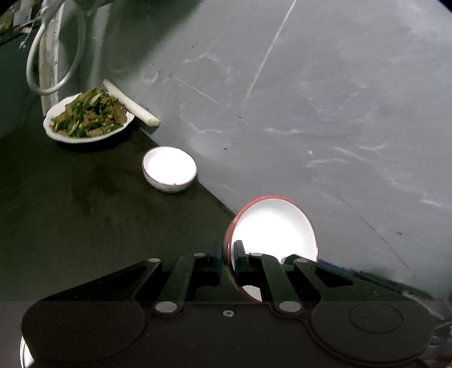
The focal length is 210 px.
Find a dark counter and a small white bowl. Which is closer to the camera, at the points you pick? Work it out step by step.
Dark counter: pixel (85, 212), depth ≈ 24.4 cm
Small white bowl: pixel (169, 167), depth ≈ 32.0 cm
Compare the depths: 24.4 < 32.0
Answer: dark counter
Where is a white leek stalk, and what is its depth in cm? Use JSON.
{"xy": [130, 103], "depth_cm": 34.9}
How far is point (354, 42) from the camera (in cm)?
13.9
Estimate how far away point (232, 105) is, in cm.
25.9
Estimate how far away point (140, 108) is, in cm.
34.9
